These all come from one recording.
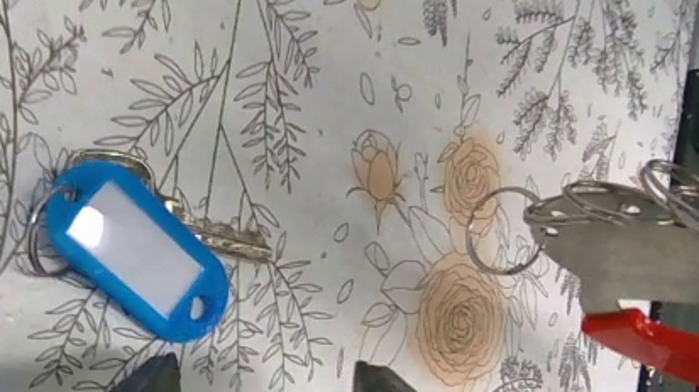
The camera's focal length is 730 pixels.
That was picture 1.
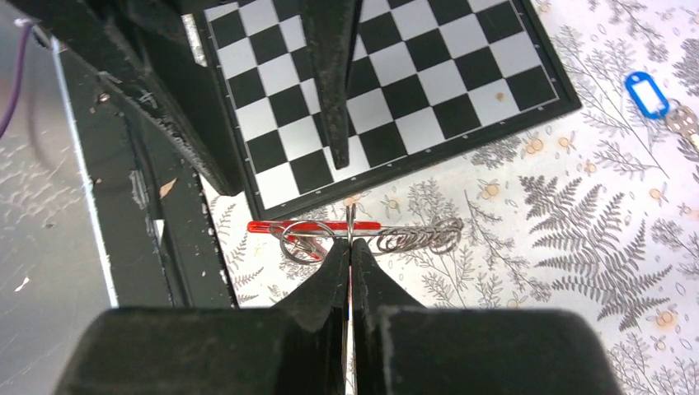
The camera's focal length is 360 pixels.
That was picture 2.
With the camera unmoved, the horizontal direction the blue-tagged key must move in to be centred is left.
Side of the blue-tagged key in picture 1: left.
